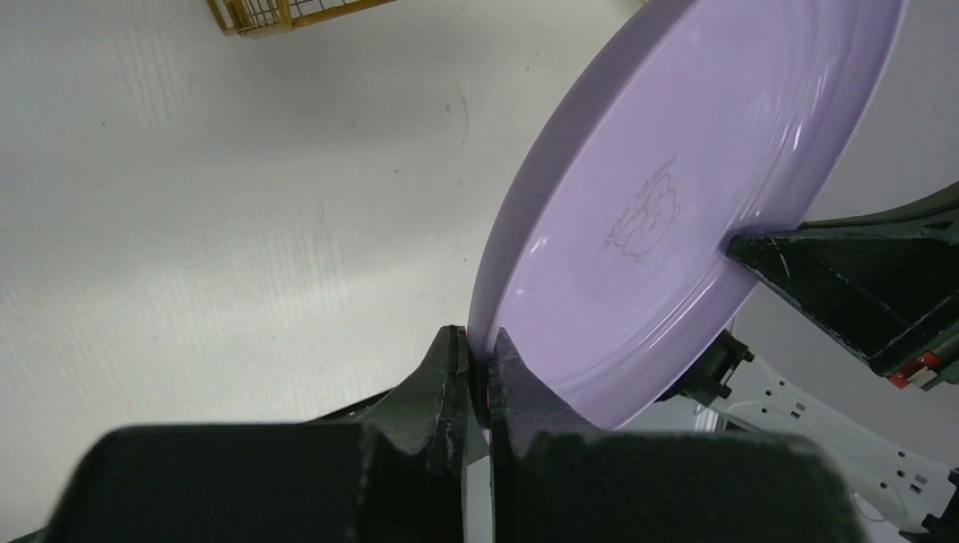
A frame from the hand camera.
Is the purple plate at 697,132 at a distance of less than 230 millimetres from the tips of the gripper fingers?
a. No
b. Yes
b
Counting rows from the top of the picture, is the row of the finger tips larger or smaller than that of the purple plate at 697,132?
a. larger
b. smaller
a
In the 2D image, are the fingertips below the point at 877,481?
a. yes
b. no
b
